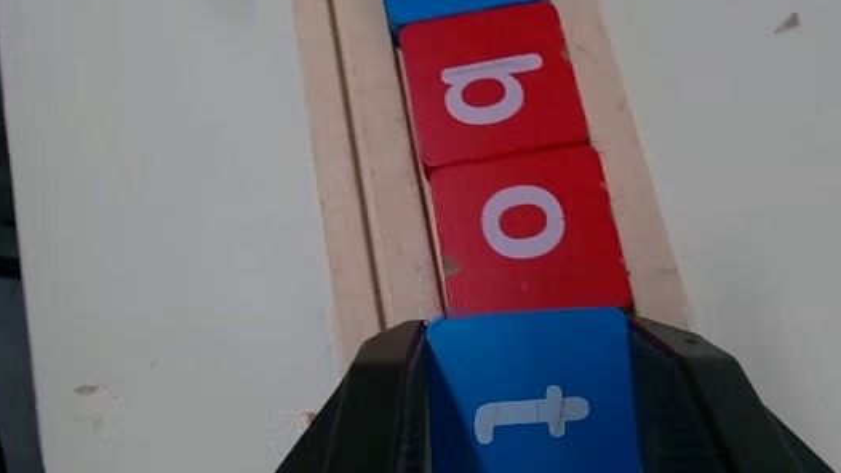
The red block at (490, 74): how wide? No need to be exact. 3 cm.
